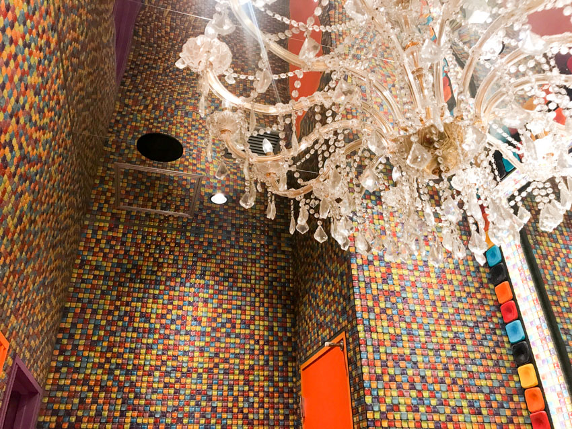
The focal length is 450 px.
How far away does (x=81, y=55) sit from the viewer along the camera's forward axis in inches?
108

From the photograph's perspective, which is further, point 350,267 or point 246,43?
point 246,43

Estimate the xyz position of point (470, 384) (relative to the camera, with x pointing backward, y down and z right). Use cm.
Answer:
(-268, 102, 111)

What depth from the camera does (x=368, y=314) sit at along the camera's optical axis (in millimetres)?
2742

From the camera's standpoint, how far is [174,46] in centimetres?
452

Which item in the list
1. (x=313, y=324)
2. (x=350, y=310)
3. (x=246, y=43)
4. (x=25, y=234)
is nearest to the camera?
(x=25, y=234)

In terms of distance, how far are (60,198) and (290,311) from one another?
1.97 meters

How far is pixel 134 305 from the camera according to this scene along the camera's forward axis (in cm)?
342

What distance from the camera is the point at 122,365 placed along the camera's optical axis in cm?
321

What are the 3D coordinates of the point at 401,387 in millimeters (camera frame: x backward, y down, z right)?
(-2570, 999, 665)

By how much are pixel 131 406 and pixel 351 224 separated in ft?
7.35

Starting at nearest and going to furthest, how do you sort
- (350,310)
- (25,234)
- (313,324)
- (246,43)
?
(25,234)
(350,310)
(313,324)
(246,43)

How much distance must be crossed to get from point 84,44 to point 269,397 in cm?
277

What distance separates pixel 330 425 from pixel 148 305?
1605 mm

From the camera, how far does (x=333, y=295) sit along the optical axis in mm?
3074

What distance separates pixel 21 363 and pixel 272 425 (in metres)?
1.77

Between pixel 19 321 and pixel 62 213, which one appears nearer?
pixel 19 321

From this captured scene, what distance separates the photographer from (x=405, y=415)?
2.49m

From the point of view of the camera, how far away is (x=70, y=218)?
3113mm

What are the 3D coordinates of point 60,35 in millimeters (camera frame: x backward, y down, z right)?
(-2316, -928, -1173)

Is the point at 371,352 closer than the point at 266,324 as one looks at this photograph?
Yes

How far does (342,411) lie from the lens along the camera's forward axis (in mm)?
2752

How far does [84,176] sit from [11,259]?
1.36 m
